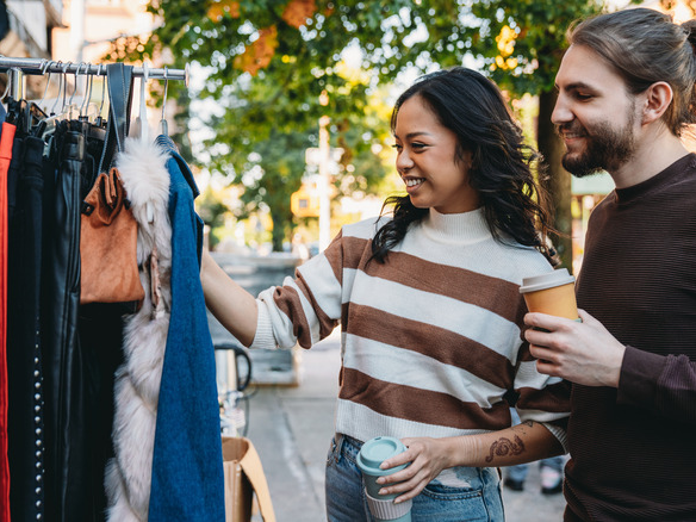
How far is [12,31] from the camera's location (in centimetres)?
484

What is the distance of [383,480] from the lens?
56.7 inches

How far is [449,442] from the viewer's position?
1.63m

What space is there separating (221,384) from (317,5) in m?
3.19

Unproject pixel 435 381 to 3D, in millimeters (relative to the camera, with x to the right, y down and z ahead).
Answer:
(231, 320, 1728)

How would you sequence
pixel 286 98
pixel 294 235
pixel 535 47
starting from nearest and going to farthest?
1. pixel 535 47
2. pixel 286 98
3. pixel 294 235

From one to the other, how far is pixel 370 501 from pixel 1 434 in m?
0.80

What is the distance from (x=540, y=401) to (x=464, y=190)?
0.61 meters

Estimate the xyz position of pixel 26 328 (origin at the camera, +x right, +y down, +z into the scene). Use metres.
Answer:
(-0.64, 0.13, 1.28)

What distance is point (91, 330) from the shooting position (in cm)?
143

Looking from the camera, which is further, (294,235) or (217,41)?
(294,235)

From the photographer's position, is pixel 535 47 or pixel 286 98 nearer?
pixel 535 47

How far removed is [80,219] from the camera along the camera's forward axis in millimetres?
1355

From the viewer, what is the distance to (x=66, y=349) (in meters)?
1.31

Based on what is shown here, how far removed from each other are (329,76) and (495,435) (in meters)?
5.37

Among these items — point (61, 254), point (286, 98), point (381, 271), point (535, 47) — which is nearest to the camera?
point (61, 254)

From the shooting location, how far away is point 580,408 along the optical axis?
1.60 metres

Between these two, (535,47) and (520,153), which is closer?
(520,153)

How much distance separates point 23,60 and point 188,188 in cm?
54

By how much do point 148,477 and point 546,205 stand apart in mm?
1371

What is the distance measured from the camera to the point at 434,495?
5.62 feet

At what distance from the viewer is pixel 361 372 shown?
180 cm

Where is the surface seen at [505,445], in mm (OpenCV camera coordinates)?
(404, 471, 1676)
